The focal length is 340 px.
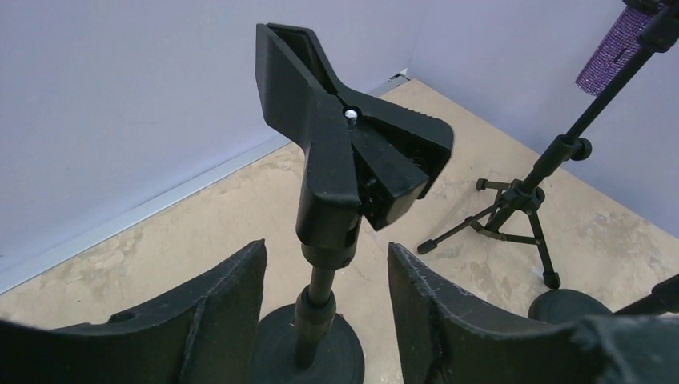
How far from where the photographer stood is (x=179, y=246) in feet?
1.187

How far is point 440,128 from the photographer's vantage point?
0.336ft

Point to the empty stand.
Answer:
(353, 160)

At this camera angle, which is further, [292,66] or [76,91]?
[76,91]

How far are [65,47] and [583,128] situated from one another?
0.429 meters

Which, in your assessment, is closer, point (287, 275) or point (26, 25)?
point (26, 25)

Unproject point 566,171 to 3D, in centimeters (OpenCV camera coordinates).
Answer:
(35.8, -3.8, 55.1)

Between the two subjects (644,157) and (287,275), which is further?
(644,157)

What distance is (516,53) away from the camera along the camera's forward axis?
54.4 centimetres

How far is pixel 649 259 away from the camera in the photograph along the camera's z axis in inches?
17.99

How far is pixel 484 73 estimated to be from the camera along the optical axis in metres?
0.595

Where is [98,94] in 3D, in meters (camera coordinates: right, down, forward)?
(-0.219, -0.089, 0.302)

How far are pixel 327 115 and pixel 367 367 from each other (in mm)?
286

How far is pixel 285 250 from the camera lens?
37.9cm

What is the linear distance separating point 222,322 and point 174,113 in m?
0.337

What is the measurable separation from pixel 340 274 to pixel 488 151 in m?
0.337

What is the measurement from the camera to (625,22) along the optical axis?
0.986 feet

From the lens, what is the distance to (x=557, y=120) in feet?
1.793
